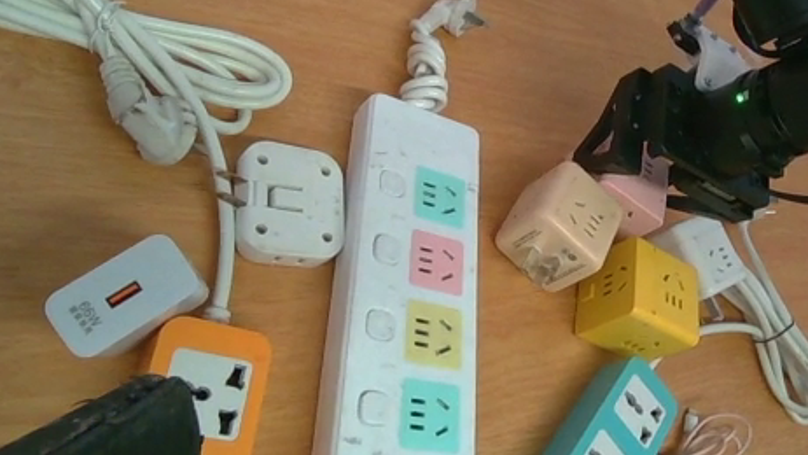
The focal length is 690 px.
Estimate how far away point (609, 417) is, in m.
0.409
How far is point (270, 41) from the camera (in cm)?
42.2
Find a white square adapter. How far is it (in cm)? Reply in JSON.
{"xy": [126, 296], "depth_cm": 26.3}
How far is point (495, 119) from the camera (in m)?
0.510
